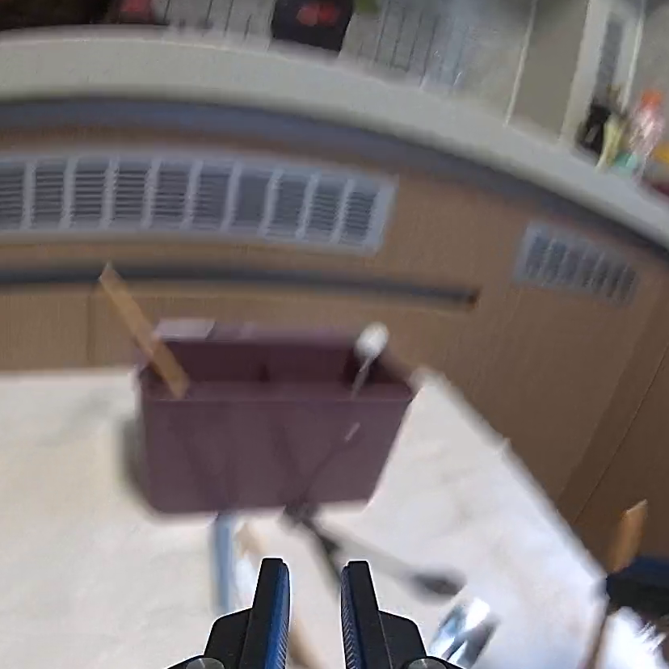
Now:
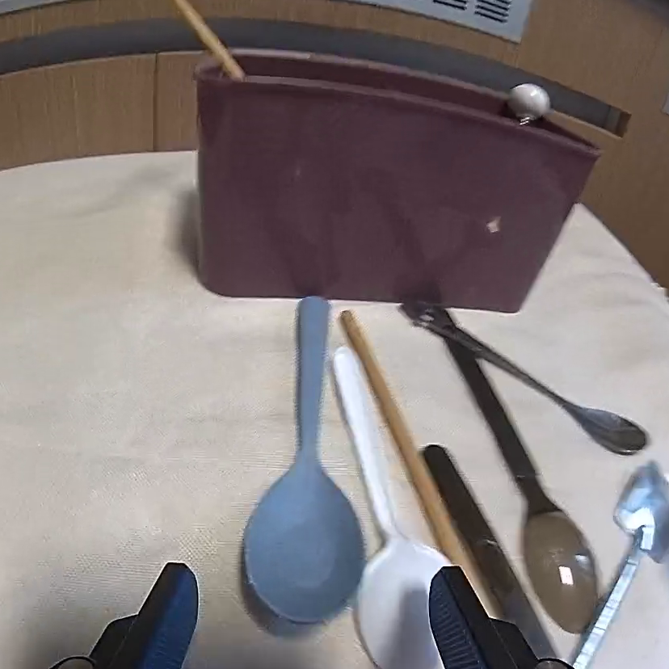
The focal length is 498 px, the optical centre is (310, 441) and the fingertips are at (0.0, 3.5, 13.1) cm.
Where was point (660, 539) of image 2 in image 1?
[467, 654]
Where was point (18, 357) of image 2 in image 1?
[23, 570]
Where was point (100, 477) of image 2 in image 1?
[94, 652]
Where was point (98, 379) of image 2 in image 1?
[81, 585]
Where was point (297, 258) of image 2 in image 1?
[209, 492]
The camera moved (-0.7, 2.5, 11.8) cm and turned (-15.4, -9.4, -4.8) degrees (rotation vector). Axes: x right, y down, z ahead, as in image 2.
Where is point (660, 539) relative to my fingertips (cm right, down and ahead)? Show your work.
In image 1: (467, 654)
Lens distortion: too large to triangulate
Estimated depth ≈ 17.0 cm
Right of the camera ≈ 14.8 cm
Down from the camera ≈ 4.1 cm
From the fingertips = (right, down, depth) - fingertips = (14.8, 4.1, 17.0) - (0.0, 3.5, 13.1) = (14.8, 0.6, 3.9) cm
Between the fingers? no
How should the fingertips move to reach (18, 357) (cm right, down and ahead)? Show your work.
In image 1: (23, 570)
Lens distortion: too large to triangulate
Estimated depth ≈ 18.5 cm
Right of the camera ≈ -12.5 cm
Down from the camera ≈ -3.6 cm
From the fingertips = (right, down, depth) - fingertips = (-12.5, -3.6, 18.5) - (0.0, 3.5, 13.1) = (-12.5, -7.1, 5.4) cm
Between the fingers? no
